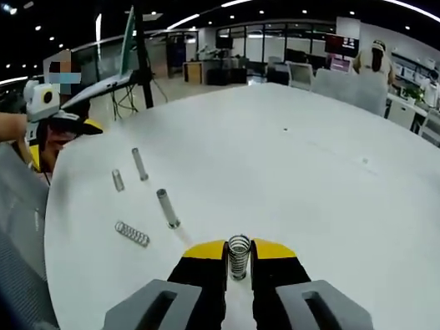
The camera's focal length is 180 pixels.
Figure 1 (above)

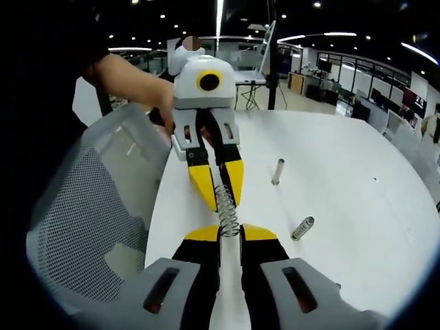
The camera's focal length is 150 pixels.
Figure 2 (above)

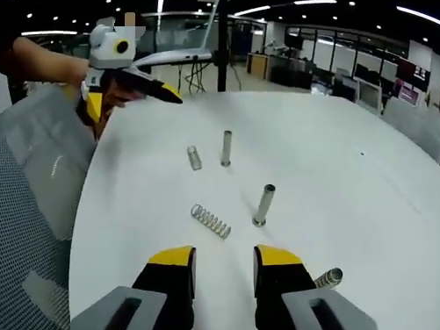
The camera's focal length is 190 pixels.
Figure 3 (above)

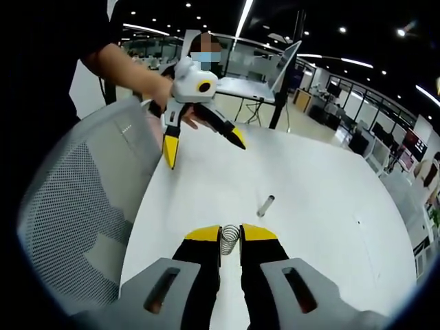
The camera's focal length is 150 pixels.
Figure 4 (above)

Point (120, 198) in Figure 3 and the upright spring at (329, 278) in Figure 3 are 25.6 cm apart.
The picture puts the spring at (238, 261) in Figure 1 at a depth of 11.9 cm.
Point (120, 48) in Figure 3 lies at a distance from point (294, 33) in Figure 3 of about 668.5 cm.
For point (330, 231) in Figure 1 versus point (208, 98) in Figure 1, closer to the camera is point (330, 231) in Figure 1.
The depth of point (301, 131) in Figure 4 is 297.3 cm.
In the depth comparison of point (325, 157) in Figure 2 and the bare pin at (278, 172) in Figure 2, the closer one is the bare pin at (278, 172) in Figure 2.
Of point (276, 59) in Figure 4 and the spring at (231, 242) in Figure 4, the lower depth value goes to the spring at (231, 242) in Figure 4.
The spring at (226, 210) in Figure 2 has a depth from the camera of 13.1 cm.
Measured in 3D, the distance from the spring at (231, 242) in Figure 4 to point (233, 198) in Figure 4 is 18.9 cm.
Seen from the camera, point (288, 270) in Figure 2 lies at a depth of 4.8 cm.
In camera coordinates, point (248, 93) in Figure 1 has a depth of 78.5 cm.
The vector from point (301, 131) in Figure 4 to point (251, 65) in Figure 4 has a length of 332.3 cm.
